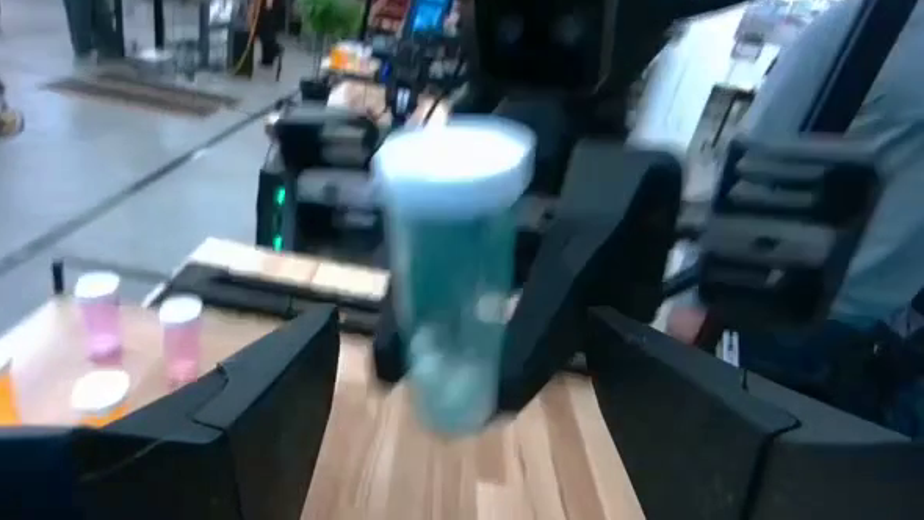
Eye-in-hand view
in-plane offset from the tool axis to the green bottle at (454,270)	left 5 mm; up 18 mm
